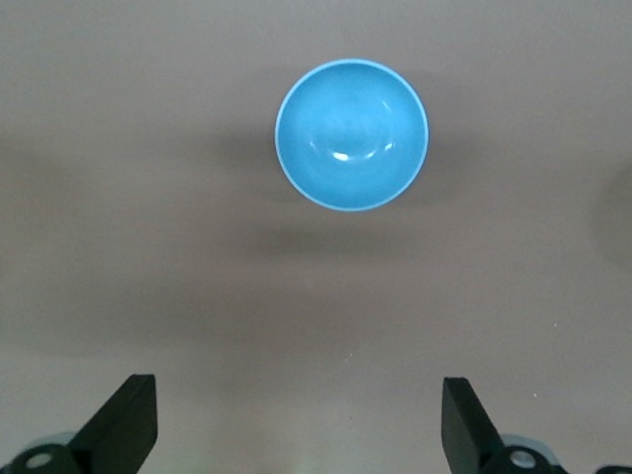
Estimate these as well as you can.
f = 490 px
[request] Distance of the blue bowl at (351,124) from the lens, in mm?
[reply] 459 mm.
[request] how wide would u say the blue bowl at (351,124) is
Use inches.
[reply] 5.3 in.
